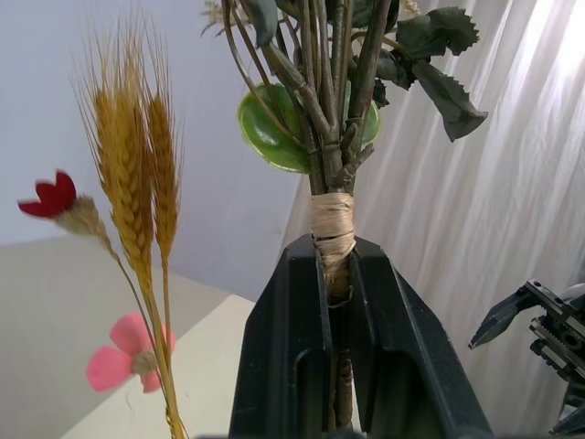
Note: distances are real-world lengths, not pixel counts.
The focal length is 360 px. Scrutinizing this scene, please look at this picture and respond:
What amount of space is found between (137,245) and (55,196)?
0.041 meters

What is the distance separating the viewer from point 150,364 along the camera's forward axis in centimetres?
18.2

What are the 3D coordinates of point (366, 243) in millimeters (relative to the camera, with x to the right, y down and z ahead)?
(18, 6, 88)

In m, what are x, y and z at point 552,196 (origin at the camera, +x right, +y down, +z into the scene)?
(0.813, -0.079, 1.112)

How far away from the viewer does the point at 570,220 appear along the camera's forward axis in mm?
1112

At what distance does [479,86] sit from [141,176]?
1.226m

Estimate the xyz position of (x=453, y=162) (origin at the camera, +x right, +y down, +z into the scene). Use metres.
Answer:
(0.522, -0.191, 1.160)

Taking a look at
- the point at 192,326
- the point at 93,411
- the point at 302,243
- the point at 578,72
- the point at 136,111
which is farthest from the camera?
the point at 578,72

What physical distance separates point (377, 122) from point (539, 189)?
49.40 inches

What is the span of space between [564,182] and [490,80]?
0.390 meters

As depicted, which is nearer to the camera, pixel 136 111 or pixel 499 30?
pixel 136 111

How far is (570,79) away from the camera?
41.54 inches

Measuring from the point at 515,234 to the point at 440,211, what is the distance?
247 millimetres

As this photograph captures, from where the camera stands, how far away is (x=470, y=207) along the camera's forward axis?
1.171 metres

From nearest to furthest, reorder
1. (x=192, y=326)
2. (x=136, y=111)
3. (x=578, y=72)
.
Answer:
1. (x=136, y=111)
2. (x=192, y=326)
3. (x=578, y=72)

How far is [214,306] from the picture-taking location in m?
0.668

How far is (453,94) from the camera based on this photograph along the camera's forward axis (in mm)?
117

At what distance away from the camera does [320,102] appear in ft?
0.300

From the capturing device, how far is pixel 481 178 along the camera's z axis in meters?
1.150

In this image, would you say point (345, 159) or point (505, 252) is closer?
point (345, 159)

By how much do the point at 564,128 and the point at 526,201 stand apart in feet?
0.790

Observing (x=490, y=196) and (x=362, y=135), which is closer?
(x=362, y=135)

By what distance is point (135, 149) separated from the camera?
15.0cm
